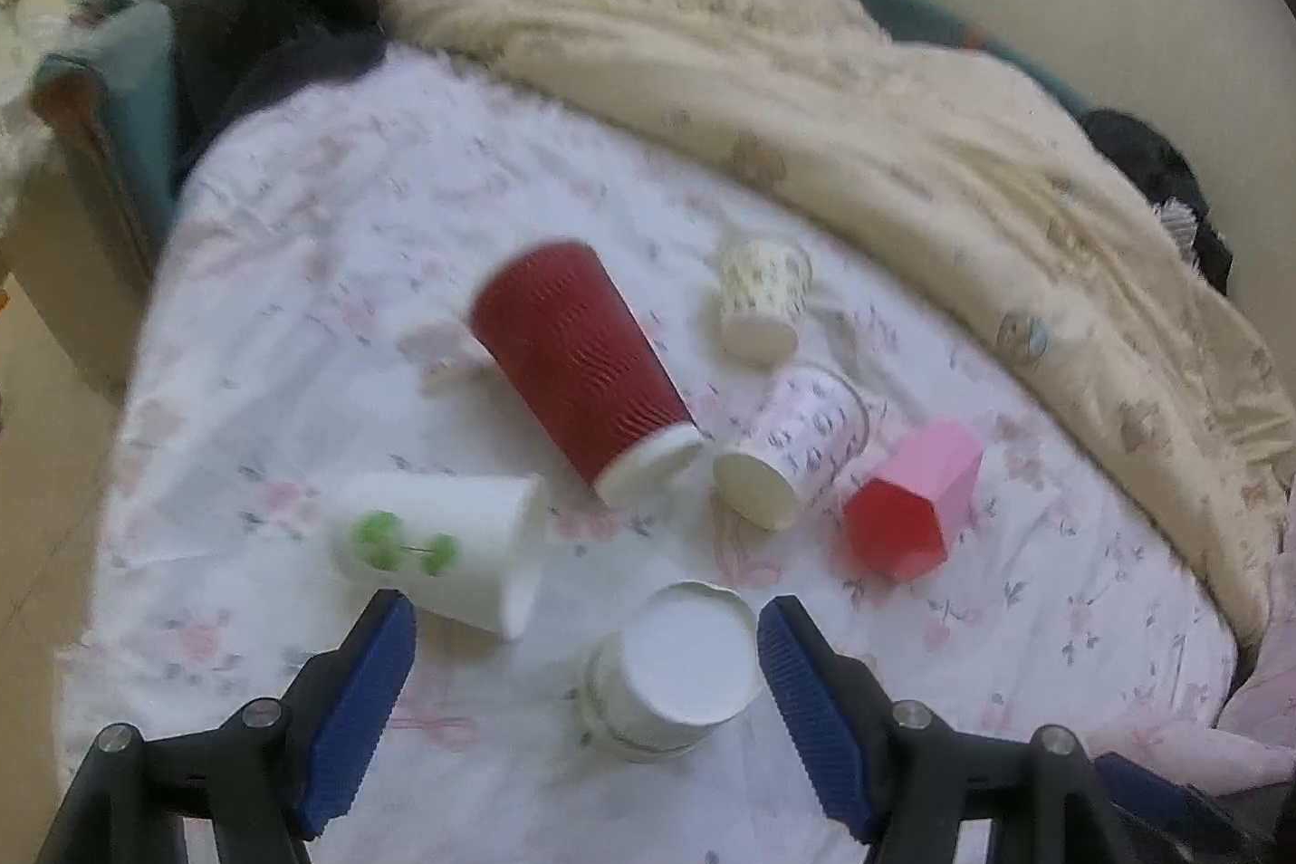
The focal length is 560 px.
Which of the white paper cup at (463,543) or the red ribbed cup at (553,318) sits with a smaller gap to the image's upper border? The red ribbed cup.
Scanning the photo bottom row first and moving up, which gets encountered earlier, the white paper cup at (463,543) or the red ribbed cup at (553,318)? The white paper cup.
